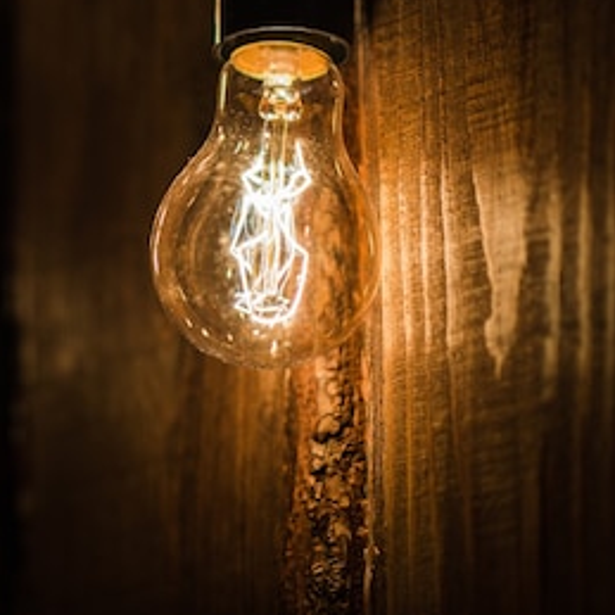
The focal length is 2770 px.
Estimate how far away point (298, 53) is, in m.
0.769
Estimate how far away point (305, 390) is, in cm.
79.4
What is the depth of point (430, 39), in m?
0.765
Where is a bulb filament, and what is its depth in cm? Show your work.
Pixel: (271, 214)
Opposite edges: (264, 324), (281, 77)
Span in pixels = sqrt((281 - 264)**2 + (324 - 77)**2) = 248 px
Physical span ~ 6.7 cm
Depth = focal length * physical span / span in pixels = 2770 * 6.7 / 248 = 74.8 cm
